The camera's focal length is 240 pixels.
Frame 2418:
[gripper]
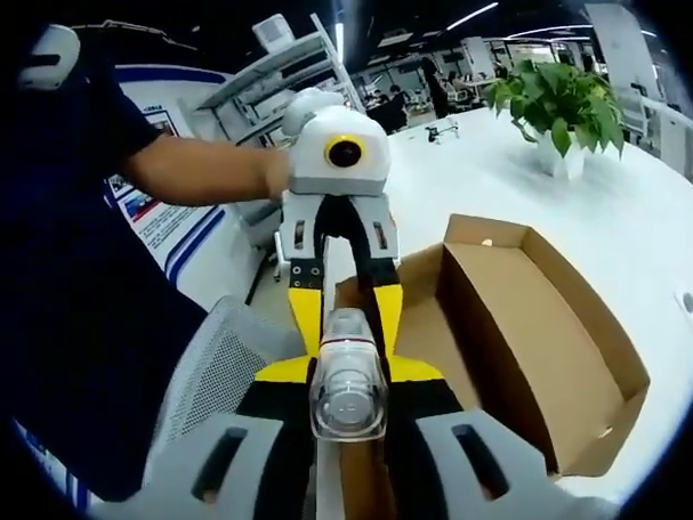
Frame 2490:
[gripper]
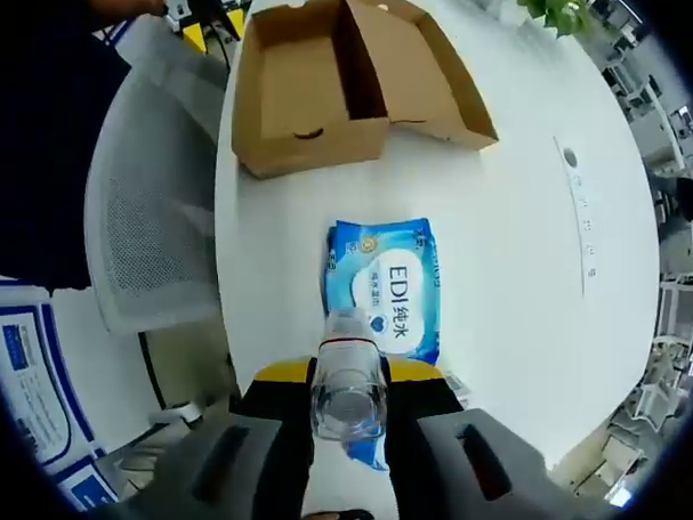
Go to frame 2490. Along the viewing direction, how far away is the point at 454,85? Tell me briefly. Somewhere near 258 millimeters.
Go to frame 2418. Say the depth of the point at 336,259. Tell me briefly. About 536 millimeters.
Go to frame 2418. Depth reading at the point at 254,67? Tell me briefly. The depth is 1494 millimeters.
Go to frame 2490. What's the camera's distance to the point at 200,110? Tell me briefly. 275 millimeters.
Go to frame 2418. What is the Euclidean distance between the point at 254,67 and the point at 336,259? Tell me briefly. ~2097 millimeters
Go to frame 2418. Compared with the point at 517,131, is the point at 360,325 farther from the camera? No.
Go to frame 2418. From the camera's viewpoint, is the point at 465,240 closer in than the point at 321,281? No.
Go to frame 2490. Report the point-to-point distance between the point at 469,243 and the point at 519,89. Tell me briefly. I'd say 339 millimeters.
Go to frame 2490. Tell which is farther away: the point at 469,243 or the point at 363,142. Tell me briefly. It would be the point at 469,243.
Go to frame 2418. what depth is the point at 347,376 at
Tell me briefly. It's about 79 millimeters away.
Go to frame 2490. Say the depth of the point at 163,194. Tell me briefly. The depth is 233 millimeters.
